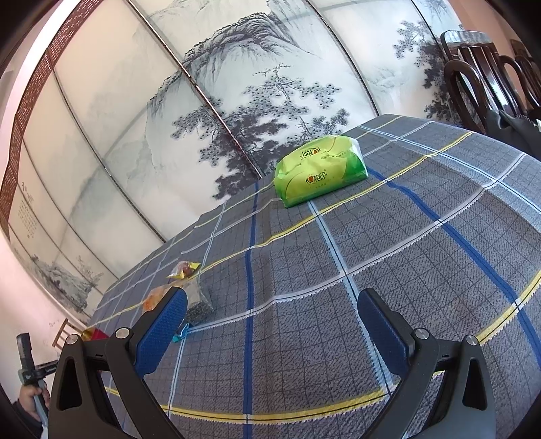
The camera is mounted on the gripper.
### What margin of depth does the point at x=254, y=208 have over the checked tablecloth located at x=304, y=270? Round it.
Around 21 centimeters, I think.

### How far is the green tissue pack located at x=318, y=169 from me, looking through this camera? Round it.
28 centimeters from the camera.

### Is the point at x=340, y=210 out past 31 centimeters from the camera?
No

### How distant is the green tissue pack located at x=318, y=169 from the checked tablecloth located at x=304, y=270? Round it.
Somewhere around 15 centimeters.

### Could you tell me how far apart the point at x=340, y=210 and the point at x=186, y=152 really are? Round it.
58 centimeters

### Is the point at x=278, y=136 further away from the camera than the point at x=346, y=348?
Yes

